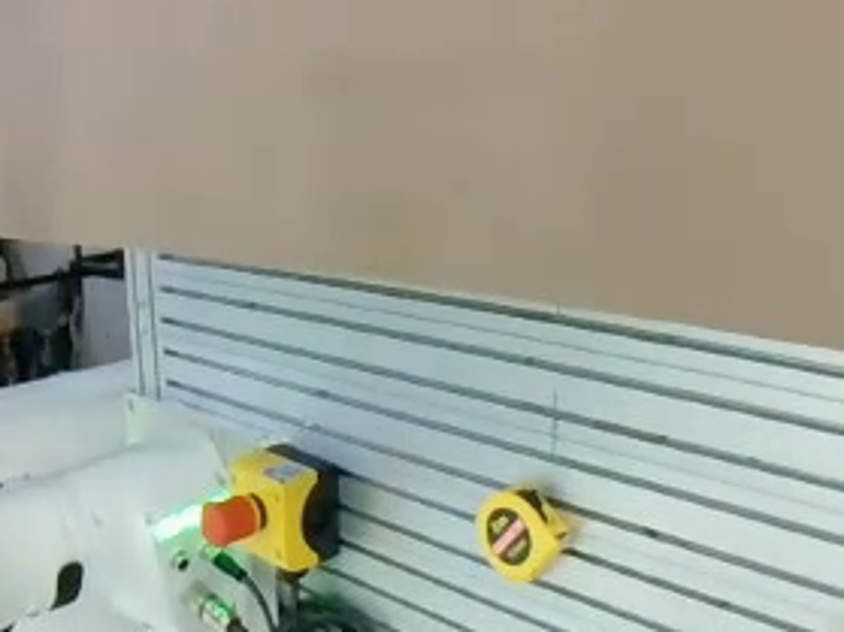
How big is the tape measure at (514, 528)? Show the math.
Physical size ≈ 6.1 cm
Endpoints: (487, 501), (551, 565)
Size in the image = √((551 − 487)² + (565 − 501)²) = 91 px
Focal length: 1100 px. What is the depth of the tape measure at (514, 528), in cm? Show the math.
Depth = focal length × physical size / size in the image = 1100 × 6.1 / 91 = 73.7 cm
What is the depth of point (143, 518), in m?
0.903
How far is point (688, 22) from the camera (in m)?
0.403
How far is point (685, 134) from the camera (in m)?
0.419
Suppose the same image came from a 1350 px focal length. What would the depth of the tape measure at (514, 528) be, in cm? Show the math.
Depth = focal length × physical size / size in the image = 1350 × 6.1 / 91 = 90.5 cm
